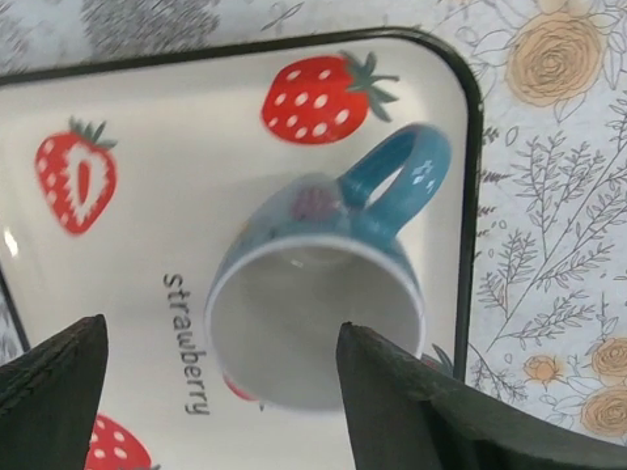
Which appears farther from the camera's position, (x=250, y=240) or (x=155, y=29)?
(x=155, y=29)

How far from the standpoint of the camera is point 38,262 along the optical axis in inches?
12.51

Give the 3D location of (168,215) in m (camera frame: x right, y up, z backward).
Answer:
(-0.081, 0.011, -0.305)

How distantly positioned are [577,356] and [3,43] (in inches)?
14.04

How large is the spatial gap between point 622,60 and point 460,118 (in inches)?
2.81

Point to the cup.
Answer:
[314, 322]

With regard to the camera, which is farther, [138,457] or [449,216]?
[138,457]

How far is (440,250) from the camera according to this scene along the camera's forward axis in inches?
12.26

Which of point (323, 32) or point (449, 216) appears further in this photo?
point (449, 216)

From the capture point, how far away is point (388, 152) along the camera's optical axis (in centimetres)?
23.3

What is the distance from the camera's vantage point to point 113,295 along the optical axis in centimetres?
32.8

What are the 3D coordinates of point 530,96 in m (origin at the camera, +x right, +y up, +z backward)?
(0.099, 0.064, -0.281)

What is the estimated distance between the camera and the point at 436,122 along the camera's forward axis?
282 mm

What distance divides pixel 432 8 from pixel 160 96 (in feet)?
0.434

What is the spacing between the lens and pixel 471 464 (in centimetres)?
7.5

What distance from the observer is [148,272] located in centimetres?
32.0

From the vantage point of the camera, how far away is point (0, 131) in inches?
11.14

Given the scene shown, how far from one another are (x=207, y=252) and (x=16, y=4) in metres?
0.158
